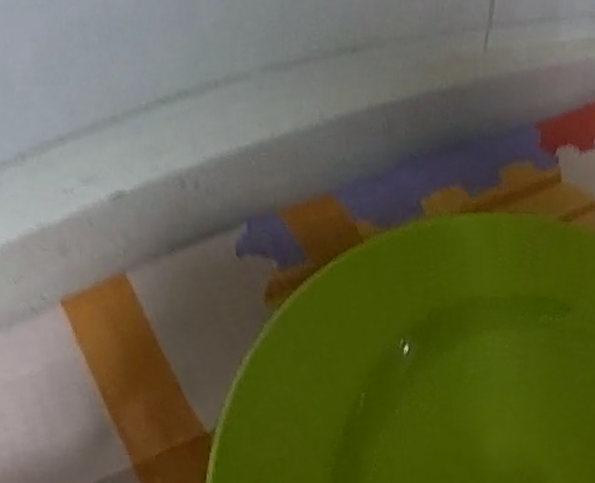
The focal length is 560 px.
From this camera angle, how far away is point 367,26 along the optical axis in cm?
22.4

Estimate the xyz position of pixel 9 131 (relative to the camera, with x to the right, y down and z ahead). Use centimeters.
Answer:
(-9.2, -4.0, 16.6)

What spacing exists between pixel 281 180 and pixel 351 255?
0.048 metres

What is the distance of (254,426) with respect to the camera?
145mm

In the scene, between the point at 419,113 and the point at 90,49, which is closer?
the point at 90,49

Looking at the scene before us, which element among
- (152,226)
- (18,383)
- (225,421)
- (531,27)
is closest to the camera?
(225,421)

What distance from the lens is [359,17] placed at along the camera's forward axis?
219mm

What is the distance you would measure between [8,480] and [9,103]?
12.1 cm

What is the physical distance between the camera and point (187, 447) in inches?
6.26

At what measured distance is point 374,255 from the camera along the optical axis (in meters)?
0.193

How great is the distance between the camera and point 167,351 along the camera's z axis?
0.180m

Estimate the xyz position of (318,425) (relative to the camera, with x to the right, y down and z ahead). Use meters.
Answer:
(0.007, 0.051, 0.152)

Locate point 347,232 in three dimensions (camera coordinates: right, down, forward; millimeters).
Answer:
(19, -4, 218)

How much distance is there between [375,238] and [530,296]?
0.061m

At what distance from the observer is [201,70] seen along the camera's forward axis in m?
0.196

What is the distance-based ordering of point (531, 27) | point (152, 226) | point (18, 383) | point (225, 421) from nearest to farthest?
1. point (225, 421)
2. point (18, 383)
3. point (152, 226)
4. point (531, 27)

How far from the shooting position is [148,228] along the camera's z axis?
0.198m

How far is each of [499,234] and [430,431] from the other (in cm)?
8.3

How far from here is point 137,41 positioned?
0.175m

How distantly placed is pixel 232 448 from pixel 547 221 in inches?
5.95

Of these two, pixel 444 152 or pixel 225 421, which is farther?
pixel 444 152

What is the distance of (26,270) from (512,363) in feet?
0.559

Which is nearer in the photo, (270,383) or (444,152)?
(270,383)
